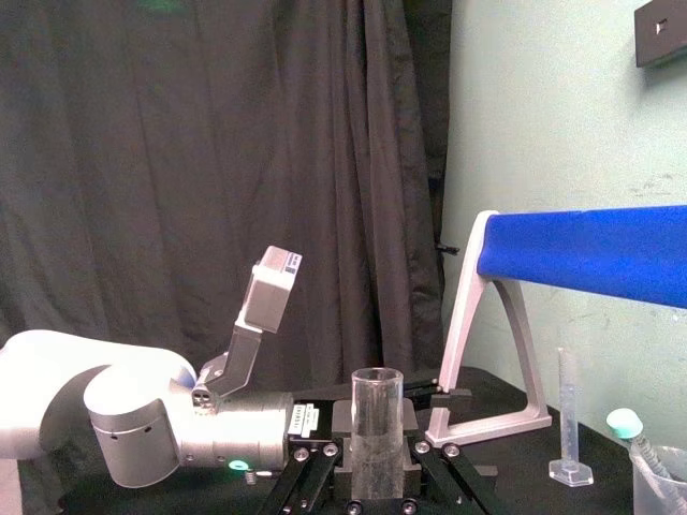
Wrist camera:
(1) camera to the tube located at (378,425) distance pls
Use centimeters. Just the number.
Solution: 14.2
(2) Which is nearest the camera out of pixel (630,380) and pixel (151,319)?
Solution: pixel (630,380)
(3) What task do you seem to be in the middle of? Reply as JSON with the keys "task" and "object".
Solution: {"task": "holding or moving labware", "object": "clear cylindrical container"}
(4) Give the 3D distance separating pixel (57,32) and the tube located at (378,425). Use centimeters. Just the number.
Solution: 141.1
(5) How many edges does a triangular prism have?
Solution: A triangular prism has nine edges.
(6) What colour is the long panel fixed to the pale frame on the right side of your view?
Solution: Bright blue
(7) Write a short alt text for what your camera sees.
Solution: A gripper with a clear cylinder between its jaws, with a white robot arm in front of a dark curtain and lab items by a pale wall.
(8) how much further is pixel (264,347) than pixel (601,67) from the cam
Use centimeters. Just the number.
Solution: 37.7
